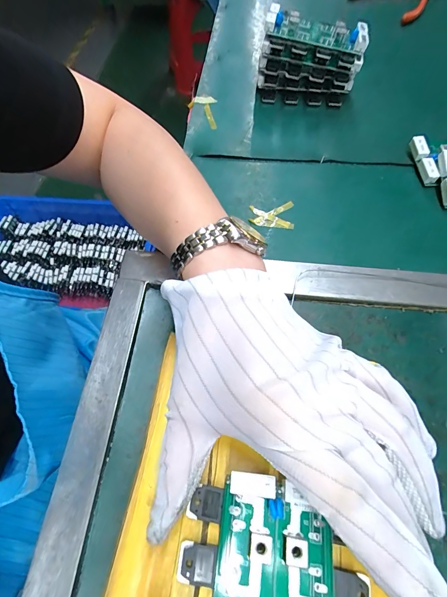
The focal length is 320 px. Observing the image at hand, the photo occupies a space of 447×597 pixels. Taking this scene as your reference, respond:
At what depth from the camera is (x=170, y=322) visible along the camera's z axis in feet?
0.765

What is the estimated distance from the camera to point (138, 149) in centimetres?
24.1

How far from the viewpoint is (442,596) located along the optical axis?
0.117 meters

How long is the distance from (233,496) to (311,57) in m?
0.403

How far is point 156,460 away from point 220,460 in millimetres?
36

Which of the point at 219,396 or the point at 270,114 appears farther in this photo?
the point at 270,114

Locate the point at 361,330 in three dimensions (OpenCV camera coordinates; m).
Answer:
(0.101, 0.023, 0.236)

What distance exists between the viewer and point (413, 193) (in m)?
0.296

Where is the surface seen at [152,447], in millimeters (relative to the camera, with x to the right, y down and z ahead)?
(-42, 86, 185)

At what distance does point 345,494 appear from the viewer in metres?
0.129

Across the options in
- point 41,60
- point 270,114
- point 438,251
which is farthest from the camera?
point 270,114

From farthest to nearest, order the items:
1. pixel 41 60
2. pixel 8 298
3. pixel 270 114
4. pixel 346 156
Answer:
1. pixel 270 114
2. pixel 346 156
3. pixel 41 60
4. pixel 8 298

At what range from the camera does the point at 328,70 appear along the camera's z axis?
0.338m

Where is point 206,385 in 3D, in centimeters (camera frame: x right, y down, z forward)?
(-0.9, 4.2, 15.5)

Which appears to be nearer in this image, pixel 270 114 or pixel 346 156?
pixel 346 156

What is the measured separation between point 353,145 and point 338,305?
0.588 feet

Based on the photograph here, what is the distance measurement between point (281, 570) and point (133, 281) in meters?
0.193

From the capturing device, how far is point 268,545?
150 millimetres

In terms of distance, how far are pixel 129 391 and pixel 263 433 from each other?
0.105 metres

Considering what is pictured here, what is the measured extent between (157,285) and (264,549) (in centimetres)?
17.2

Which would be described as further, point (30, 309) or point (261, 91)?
point (261, 91)

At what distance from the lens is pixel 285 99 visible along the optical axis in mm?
363

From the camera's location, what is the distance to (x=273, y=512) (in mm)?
163
